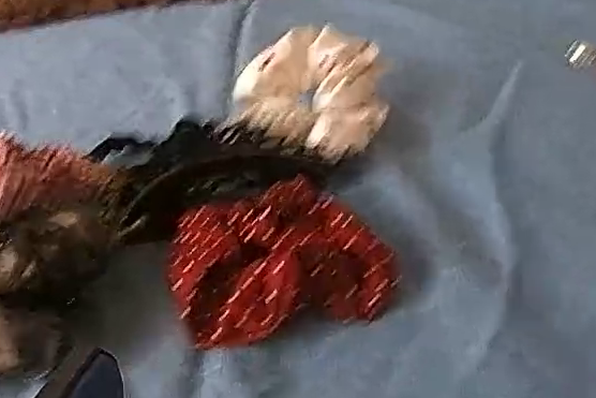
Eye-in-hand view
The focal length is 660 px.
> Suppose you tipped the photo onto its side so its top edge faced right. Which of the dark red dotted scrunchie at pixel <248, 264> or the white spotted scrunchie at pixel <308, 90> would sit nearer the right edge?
the white spotted scrunchie
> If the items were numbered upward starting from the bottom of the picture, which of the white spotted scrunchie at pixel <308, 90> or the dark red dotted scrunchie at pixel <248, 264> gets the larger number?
the white spotted scrunchie
